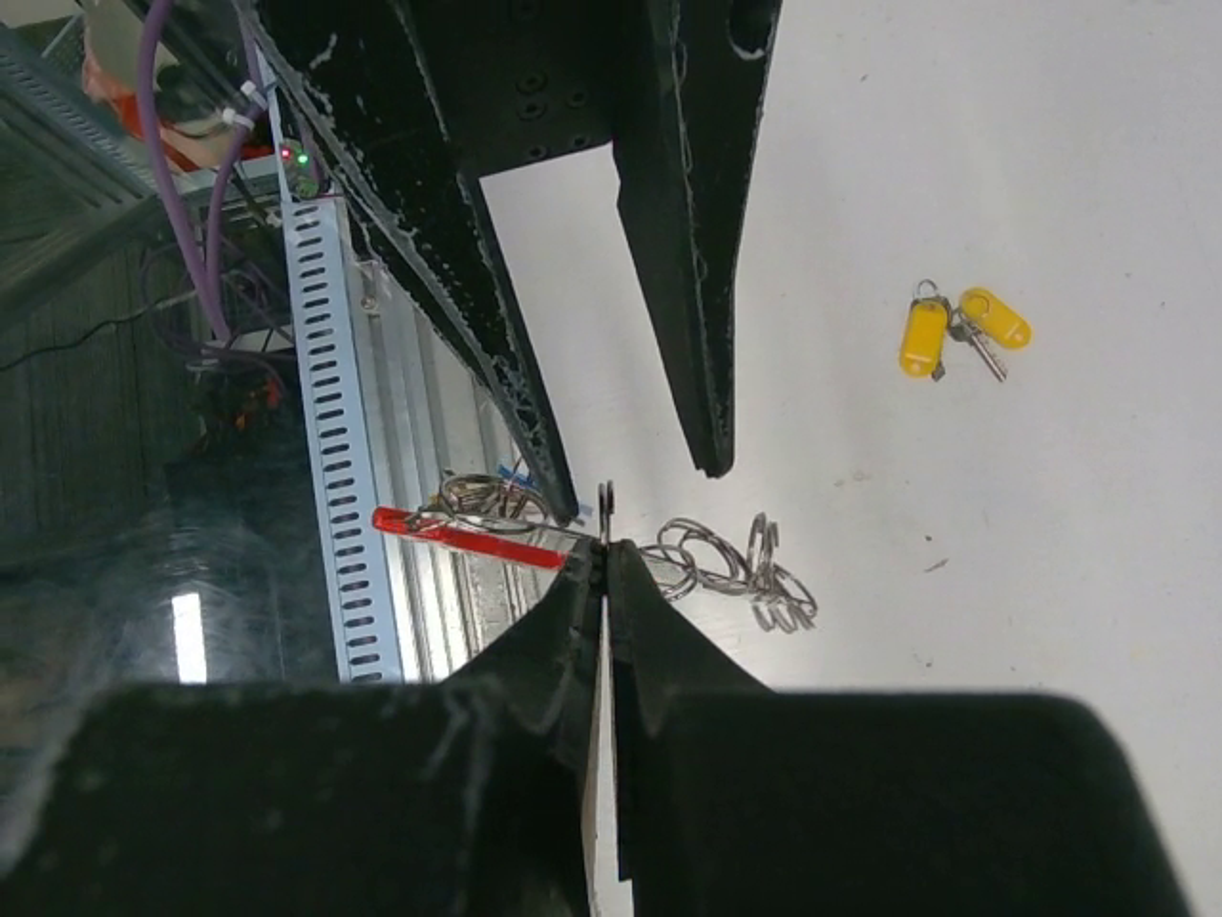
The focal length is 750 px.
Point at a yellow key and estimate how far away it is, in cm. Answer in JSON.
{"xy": [930, 314], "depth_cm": 45.4}
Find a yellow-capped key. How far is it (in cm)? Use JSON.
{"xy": [982, 306], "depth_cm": 45.7}
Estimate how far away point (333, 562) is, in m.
0.455
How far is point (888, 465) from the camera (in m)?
0.446
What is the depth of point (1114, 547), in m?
0.431
